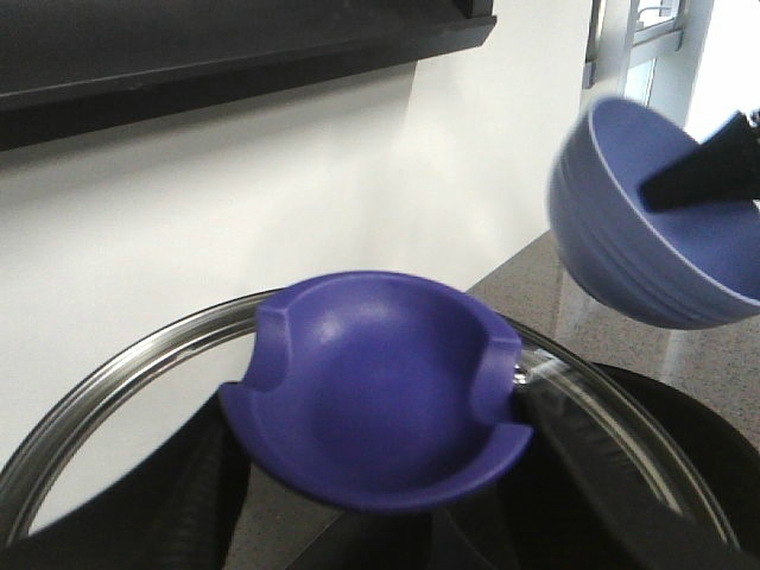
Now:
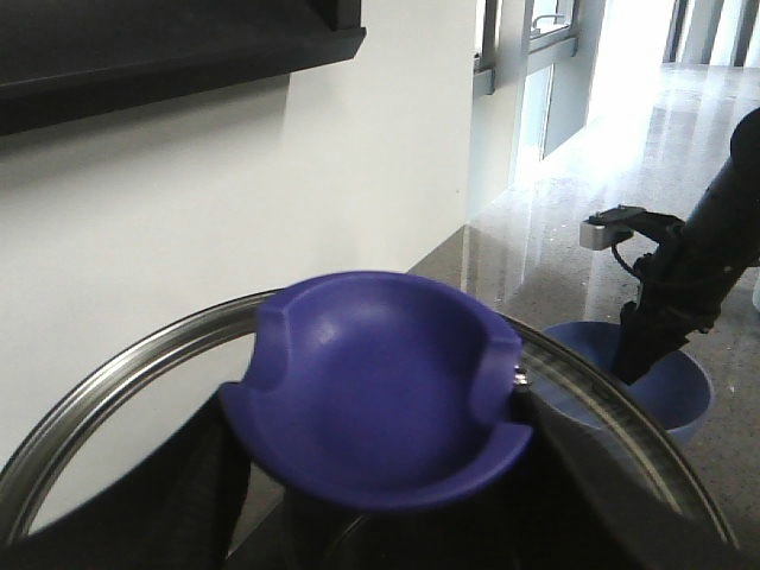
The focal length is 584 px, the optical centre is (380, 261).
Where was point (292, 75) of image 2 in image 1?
[418, 63]
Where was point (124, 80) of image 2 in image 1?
[293, 63]
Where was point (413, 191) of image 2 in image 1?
[519, 182]
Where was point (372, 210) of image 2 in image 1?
[479, 198]
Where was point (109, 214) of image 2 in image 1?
[259, 188]
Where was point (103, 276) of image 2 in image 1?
[250, 244]
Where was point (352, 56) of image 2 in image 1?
[479, 44]
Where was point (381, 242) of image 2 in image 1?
[485, 231]
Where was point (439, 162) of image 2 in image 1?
[545, 153]
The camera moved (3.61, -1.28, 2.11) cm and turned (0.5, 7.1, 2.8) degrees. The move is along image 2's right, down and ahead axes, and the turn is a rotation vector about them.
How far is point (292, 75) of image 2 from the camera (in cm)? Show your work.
Same point in image 1: (418, 63)
Lens distortion: small
With the camera's turn undone = (418, 63) rotated by (-0.5, -7.1, -2.8) degrees = (336, 69)
Shift in x = 336 - 292 = 44 px
Pixels from centre = 336 - 380 = -44 px
Depth = (focal length · move right - pixels from centre · move ahead) / shift = (584 · 3.61 - (-44) · 2.11) / 44 = (2108.24 - (-92.84)) / 44 = 2201.08 / 44 = 50.0 cm
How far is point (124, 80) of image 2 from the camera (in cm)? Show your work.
Same point in image 1: (293, 63)
Lens distortion: small
With the camera's turn undone = (293, 63) rotated by (-0.5, -7.1, -2.8) degrees = (208, 70)
Shift in x = 208 - 124 = 84 px
Pixels from centre = 208 - 380 = -172 px
Depth = (focal length · move right - pixels from centre · move ahead) / shift = (584 · 3.61 - (-172) · 2.11) / 84 = (2108.24 - (-362.92)) / 84 = 2471.16 / 84 = 29.4 cm
